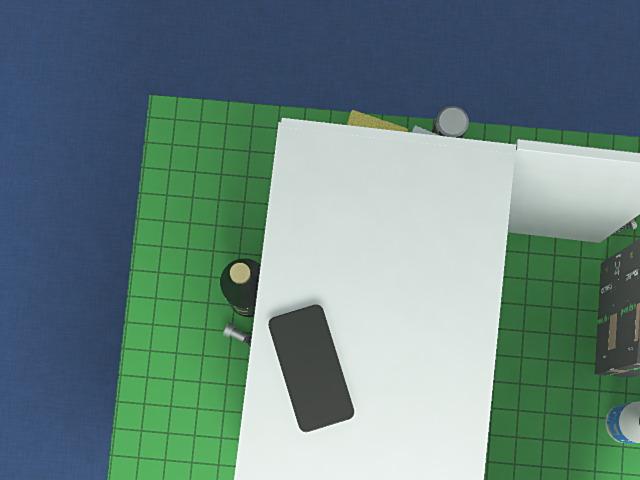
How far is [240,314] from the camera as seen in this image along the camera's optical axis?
7.459ft

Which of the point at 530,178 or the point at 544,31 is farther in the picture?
the point at 544,31

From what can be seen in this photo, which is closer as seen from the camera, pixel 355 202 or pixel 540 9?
pixel 355 202

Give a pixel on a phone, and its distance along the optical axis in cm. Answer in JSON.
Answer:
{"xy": [311, 368], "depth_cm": 165.9}

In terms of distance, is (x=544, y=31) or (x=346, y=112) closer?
(x=346, y=112)

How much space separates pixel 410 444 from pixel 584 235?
0.739 m

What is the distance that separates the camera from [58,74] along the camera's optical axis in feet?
10.039

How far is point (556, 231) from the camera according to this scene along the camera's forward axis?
88.73 inches

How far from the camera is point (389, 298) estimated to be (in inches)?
66.20

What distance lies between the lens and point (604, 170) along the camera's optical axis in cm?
177.0

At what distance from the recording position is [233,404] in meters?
2.271

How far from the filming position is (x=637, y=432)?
212.6 centimetres

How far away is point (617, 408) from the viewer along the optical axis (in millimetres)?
2221

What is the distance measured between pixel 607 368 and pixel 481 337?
1.897ft

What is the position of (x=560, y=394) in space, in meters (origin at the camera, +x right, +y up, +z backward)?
(0.408, -0.262, -2.276)

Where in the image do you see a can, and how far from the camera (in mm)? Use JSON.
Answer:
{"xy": [451, 122], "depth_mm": 2210}

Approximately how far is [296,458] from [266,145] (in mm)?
816

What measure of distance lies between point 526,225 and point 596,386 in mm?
304

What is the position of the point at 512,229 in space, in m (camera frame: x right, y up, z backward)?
(0.328, 0.018, -2.284)
